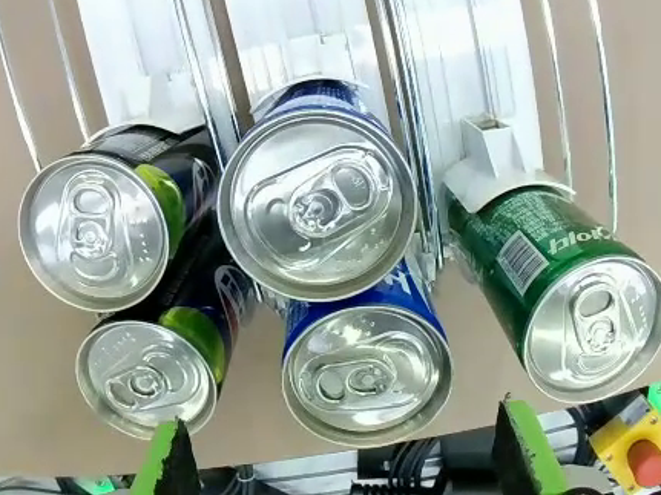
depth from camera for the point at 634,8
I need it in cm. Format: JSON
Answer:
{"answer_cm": 24.8}
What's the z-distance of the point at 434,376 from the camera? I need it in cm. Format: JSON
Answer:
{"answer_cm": 16.1}
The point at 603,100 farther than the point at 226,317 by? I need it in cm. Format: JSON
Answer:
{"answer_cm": 5.8}
